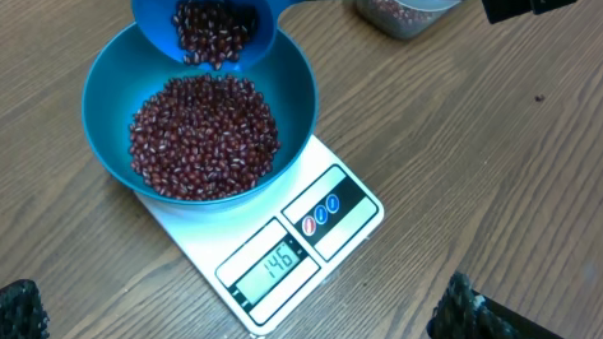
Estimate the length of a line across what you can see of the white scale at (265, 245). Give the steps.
True size ≈ 15.2 cm
Edge pixels: (197, 269), (332, 152)
Size in the image = √((332 - 197)² + (269 - 152)²) = 179 px
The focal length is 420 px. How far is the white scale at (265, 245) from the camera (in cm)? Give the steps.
Distance from the camera = focal length × true size / size in the image = 420 × 15.2 / 179 = 35.7 cm
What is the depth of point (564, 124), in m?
0.412
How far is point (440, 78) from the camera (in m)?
0.433
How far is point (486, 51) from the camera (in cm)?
44.9
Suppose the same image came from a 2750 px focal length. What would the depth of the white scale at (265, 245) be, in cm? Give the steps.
Distance from the camera = focal length × true size / size in the image = 2750 × 15.2 / 179 = 233.5 cm
